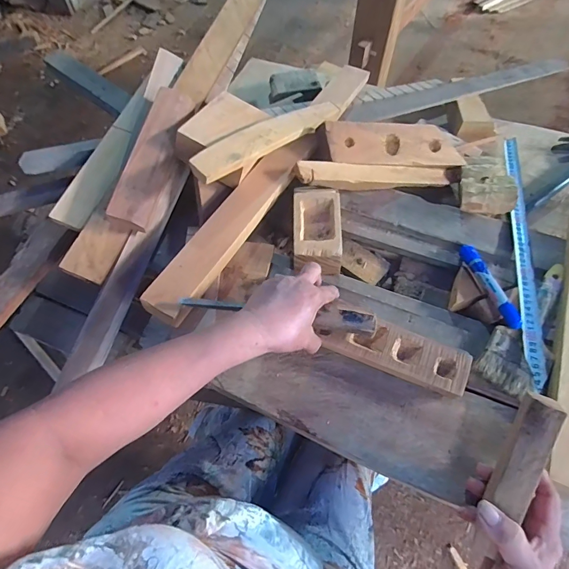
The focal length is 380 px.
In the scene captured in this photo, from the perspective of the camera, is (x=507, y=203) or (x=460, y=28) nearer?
(x=507, y=203)

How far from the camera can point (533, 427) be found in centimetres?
32.1

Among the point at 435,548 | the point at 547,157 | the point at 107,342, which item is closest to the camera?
the point at 107,342

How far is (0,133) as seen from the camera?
5.898 ft

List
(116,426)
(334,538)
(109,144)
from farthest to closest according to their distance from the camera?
(109,144) > (334,538) > (116,426)

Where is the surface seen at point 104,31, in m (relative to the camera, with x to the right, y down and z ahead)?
(-1.034, -1.455, 2.198)

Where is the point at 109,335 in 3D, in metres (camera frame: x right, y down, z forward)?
(-0.230, 0.067, 0.503)

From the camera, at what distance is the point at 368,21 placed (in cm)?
140.1

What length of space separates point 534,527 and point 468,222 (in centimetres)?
39.1

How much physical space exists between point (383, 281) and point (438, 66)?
2.006 meters

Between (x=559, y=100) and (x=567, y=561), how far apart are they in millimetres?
1944

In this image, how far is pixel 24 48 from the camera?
211.2 cm

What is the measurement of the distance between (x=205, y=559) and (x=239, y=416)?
1.156 ft

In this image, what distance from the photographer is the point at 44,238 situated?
0.544 metres

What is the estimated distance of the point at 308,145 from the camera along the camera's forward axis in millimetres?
601

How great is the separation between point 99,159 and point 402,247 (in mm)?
466

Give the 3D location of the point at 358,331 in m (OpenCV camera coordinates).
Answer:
(0.086, 0.055, 0.448)

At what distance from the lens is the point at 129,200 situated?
0.511 meters

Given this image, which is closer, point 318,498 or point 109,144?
point 318,498

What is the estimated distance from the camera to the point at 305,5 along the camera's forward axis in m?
2.332

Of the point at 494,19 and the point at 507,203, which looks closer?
the point at 507,203

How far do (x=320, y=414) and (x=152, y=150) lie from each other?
419 mm

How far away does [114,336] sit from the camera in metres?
0.508
